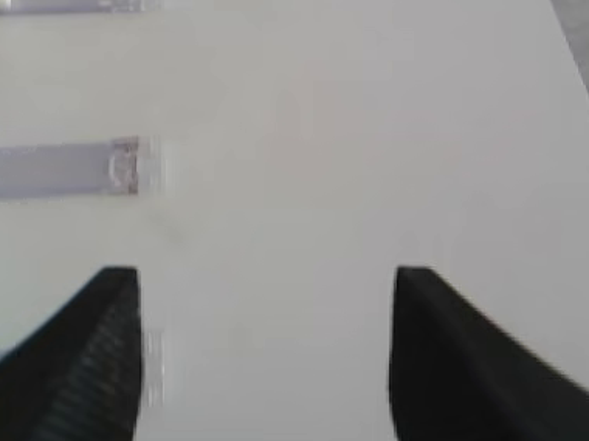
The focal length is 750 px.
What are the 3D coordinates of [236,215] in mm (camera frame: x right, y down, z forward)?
(-34, -3, 435)

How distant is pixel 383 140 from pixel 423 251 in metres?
0.078

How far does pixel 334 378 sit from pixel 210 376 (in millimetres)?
63

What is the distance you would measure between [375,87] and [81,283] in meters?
0.221

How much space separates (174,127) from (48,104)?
0.264 feet

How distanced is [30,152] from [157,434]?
0.606 ft

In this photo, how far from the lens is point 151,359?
391 mm

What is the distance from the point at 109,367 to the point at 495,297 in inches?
13.66

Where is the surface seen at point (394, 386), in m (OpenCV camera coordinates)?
(0.016, 0.026, 0.122)

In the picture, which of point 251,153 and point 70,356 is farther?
point 251,153

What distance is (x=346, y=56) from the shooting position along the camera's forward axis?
499 mm

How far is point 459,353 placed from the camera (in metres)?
0.091

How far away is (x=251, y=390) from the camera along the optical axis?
0.386m

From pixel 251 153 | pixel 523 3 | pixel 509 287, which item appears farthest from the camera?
pixel 523 3

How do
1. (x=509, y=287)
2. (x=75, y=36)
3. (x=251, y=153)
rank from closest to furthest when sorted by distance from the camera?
(x=509, y=287) < (x=251, y=153) < (x=75, y=36)

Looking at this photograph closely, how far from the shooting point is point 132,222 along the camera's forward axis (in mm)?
429

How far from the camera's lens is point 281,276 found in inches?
16.48

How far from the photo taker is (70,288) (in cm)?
40.6

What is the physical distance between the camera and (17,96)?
0.465 metres

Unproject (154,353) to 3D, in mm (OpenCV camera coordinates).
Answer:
(-72, 68, 392)

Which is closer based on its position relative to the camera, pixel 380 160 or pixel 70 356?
pixel 70 356

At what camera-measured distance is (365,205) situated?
0.444 metres

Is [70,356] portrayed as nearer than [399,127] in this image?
Yes
